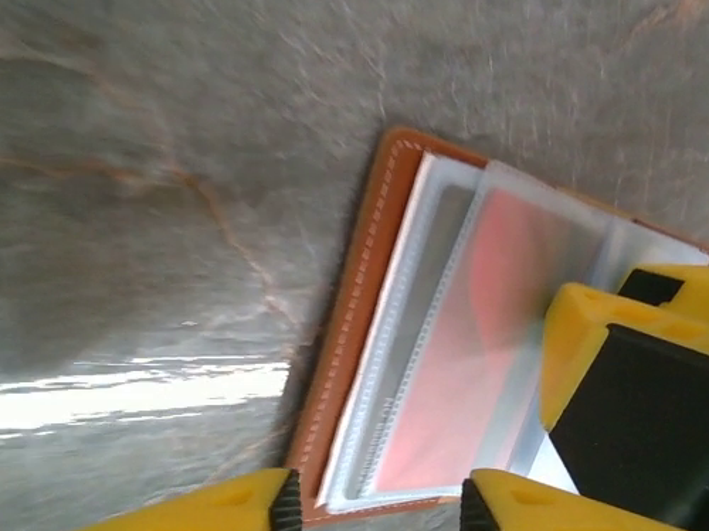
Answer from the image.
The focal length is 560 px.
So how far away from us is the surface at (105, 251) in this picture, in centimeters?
It's roughly 10.6 cm from the lens.
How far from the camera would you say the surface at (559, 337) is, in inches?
The surface at (559, 337) sits about 5.7 in away.
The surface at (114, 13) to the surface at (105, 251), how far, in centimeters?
That's roughly 4.1 cm.
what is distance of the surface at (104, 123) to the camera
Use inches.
The surface at (104, 123) sits about 3.9 in away.
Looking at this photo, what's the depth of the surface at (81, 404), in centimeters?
The surface at (81, 404) sits about 11.3 cm away.
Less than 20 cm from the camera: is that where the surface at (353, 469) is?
yep
